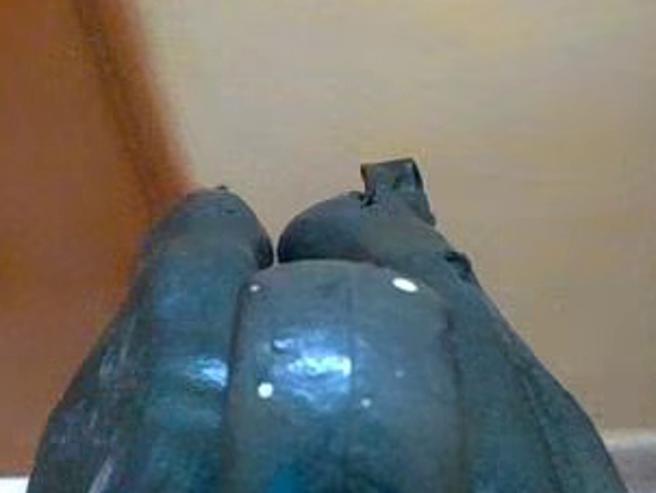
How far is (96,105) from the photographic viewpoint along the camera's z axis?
0.701 m

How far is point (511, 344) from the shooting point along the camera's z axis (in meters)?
0.074

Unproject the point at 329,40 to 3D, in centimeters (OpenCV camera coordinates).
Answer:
(0.1, -15.2, 64.4)

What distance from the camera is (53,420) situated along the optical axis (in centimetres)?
6.6

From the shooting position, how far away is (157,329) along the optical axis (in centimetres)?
6.6

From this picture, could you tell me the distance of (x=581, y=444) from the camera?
69 mm

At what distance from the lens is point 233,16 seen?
637 millimetres

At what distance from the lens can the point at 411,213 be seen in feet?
0.315

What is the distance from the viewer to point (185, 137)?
72.0 centimetres

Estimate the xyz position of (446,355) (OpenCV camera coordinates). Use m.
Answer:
(0.008, 0.007, 0.064)

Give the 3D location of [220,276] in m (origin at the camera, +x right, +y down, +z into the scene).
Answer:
(-0.009, 0.002, 0.071)

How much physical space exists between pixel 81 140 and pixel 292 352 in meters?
0.705

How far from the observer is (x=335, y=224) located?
0.091 meters
